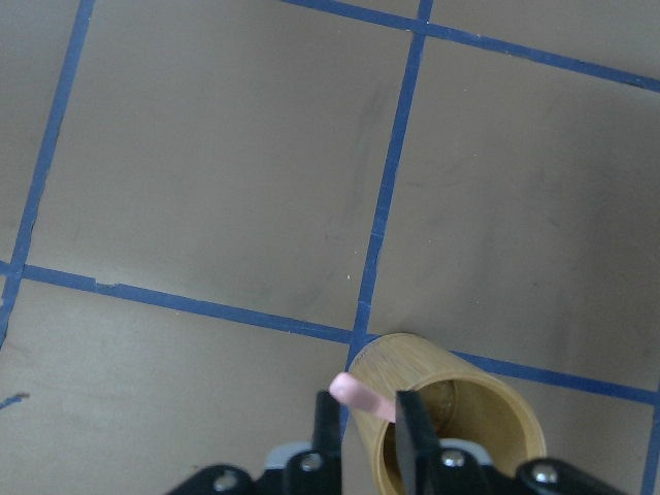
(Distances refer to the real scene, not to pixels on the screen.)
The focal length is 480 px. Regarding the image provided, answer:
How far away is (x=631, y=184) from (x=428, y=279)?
17.3cm

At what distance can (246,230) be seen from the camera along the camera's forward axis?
1.125 feet

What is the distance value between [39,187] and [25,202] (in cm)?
1.5

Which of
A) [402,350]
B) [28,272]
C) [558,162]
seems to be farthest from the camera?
[558,162]

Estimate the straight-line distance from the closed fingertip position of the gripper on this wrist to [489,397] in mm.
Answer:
131

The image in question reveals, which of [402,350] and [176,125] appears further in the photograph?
[176,125]

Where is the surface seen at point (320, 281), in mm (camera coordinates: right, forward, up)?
(-9, 344, -24)

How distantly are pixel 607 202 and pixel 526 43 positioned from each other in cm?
13.5

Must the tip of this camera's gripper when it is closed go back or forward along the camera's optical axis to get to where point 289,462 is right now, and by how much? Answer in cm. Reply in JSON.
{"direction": "back", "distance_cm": 4.6}

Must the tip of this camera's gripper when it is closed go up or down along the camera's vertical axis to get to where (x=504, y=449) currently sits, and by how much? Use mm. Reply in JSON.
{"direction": "down", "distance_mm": 47}

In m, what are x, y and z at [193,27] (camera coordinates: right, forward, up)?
(-0.101, 0.348, 0.160)

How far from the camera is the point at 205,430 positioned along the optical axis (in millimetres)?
334

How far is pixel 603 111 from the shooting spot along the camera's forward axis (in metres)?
0.364

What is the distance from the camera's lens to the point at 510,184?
357mm

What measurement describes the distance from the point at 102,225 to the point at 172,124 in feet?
0.285

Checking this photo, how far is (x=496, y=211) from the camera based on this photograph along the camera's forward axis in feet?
1.165

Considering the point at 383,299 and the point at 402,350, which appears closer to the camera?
the point at 402,350

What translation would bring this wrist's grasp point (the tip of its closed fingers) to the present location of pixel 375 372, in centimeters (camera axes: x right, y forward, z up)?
(1.3, 11.6, -1.4)

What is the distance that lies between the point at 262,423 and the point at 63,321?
0.509 feet

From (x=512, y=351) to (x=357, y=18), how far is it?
27.1cm

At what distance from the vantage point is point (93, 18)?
0.344 meters

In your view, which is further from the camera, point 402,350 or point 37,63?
point 37,63

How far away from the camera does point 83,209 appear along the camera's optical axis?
0.336m

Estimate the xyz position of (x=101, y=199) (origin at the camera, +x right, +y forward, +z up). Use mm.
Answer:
(-162, 338, 34)

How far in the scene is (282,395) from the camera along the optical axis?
1.111 ft

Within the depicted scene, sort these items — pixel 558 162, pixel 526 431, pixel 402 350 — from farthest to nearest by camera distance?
1. pixel 558 162
2. pixel 402 350
3. pixel 526 431

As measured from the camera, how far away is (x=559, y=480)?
102 millimetres
